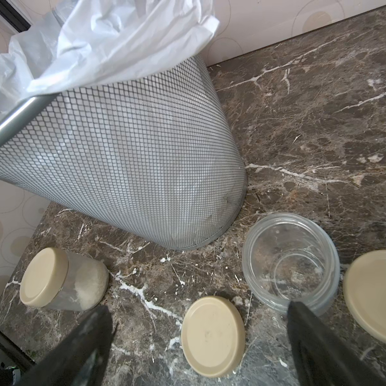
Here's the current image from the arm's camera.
The lidded jar seen at x=62, y=284 sits 32.6 centimeters from the gripper's fingertips.
Right now, the loose beige lid seen at x=213, y=335 is 20.8 centimeters from the gripper tips.
The empty open jar seen at x=289, y=264 lies roughly 21.8 centimeters from the fingertips.
